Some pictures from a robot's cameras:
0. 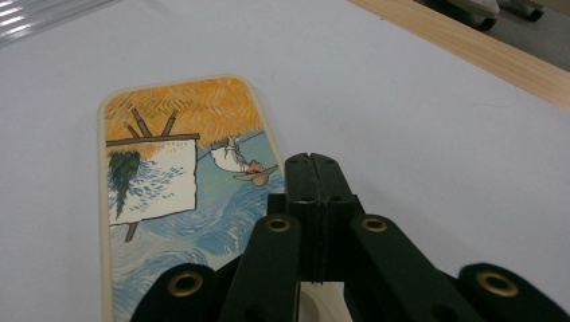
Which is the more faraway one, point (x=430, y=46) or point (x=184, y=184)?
point (x=430, y=46)
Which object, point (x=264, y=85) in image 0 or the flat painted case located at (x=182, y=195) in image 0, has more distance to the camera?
point (x=264, y=85) in image 0
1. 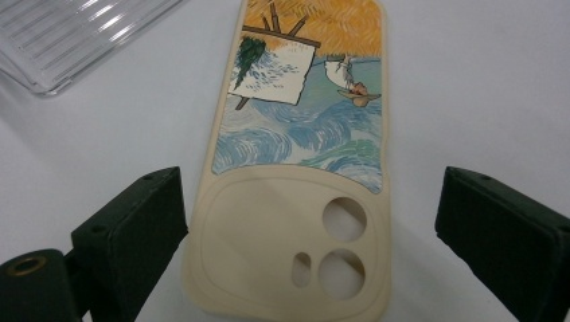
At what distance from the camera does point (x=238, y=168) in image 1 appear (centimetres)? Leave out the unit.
13.8
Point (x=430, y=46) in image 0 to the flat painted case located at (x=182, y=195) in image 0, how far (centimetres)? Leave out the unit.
20.8
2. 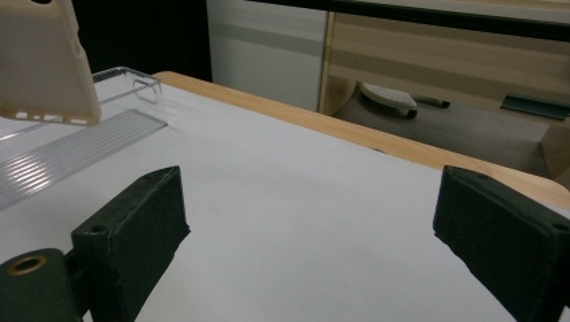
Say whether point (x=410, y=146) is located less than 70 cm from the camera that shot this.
Yes
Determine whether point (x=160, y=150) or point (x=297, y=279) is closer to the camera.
point (x=297, y=279)
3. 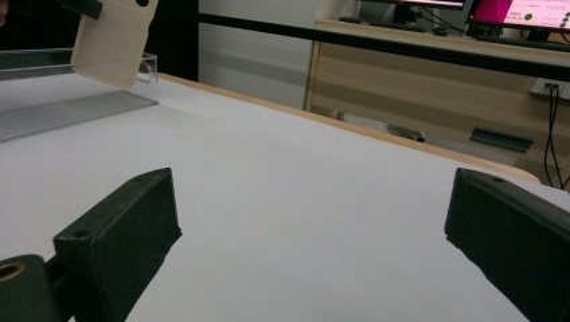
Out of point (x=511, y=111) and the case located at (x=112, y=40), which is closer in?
case located at (x=112, y=40)
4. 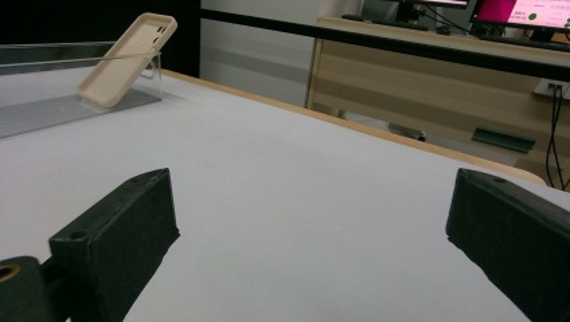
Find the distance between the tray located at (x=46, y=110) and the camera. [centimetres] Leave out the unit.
37.2
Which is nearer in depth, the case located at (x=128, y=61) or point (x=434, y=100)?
case located at (x=128, y=61)
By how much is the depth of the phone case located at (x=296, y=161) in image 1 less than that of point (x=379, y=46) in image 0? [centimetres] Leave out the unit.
7.4
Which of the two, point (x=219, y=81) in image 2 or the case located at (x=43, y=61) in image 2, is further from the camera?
point (x=219, y=81) in image 2
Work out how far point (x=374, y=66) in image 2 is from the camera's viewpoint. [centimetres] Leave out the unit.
138.4
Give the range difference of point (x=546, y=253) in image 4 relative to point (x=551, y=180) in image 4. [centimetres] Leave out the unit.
-112.1
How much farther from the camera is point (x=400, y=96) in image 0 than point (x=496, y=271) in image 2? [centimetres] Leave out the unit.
11.9
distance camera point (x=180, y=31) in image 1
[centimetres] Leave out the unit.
16.5
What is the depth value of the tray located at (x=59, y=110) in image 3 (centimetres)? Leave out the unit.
38.7
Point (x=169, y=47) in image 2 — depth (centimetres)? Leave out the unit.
152.1
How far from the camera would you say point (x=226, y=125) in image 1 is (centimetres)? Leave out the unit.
14.5
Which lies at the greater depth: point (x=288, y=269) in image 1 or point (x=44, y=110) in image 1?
point (x=44, y=110) in image 1
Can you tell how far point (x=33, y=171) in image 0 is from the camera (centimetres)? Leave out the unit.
13.4
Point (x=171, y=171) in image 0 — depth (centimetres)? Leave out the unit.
12.7
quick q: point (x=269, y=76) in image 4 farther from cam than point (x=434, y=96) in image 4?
Yes
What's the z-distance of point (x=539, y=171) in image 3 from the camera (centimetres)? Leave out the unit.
120.3
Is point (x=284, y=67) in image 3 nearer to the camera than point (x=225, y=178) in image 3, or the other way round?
point (x=225, y=178) in image 3
